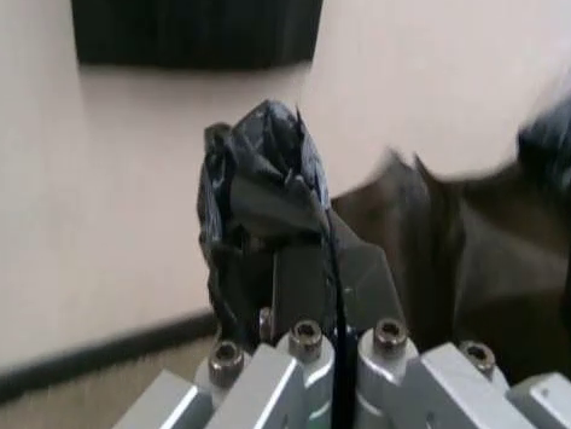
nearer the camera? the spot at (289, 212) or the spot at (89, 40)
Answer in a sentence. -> Between the spot at (289, 212) and the spot at (89, 40), the one more in the foreground is the spot at (289, 212).
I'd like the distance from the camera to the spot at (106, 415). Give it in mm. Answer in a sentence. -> Along the camera's viewing axis, the spot at (106, 415) is 607 mm out.
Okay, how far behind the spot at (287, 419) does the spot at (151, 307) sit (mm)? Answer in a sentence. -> The range offset of the spot at (151, 307) beyond the spot at (287, 419) is 576 mm.
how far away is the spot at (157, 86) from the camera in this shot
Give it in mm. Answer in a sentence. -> The depth of the spot at (157, 86) is 493 mm.
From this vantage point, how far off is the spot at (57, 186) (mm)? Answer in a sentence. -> From the lens, the spot at (57, 186) is about 488 mm away.
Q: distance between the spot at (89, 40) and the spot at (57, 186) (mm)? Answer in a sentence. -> Going straight from the spot at (89, 40) to the spot at (57, 186) covers 163 mm.
